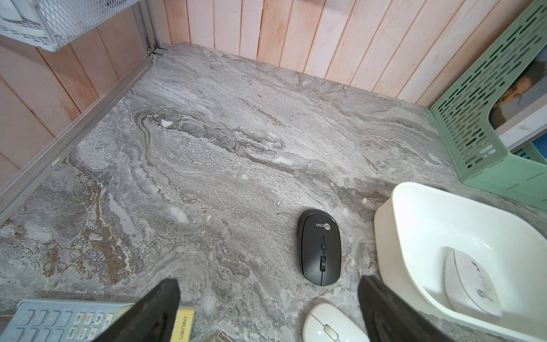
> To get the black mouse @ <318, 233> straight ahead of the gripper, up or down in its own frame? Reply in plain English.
To aim directly at the black mouse @ <318, 233>, the end effector must shift, in its own frame, down.
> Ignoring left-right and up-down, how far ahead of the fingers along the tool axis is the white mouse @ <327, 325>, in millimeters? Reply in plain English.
Projected onto the approach axis, the distance from the fingertips to the white mouse @ <327, 325> comes to 57 millimetres.
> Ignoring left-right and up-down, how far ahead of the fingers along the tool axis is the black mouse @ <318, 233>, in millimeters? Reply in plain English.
Projected onto the approach axis, the distance from the fingertips to the black mouse @ <318, 233> comes to 132 millimetres.
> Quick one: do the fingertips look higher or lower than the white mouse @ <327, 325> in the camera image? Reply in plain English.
The fingertips are higher in the camera image.
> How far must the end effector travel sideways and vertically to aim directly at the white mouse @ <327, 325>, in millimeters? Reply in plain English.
Aligning the claw with the white mouse @ <327, 325> in the end effector's frame takes 66 millimetres right and 148 millimetres down.
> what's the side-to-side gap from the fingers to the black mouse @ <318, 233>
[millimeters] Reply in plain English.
Measured left/right from the fingertips, the black mouse @ <318, 233> sits 66 millimetres right.
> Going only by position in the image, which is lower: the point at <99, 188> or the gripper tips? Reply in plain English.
The gripper tips are lower in the image.
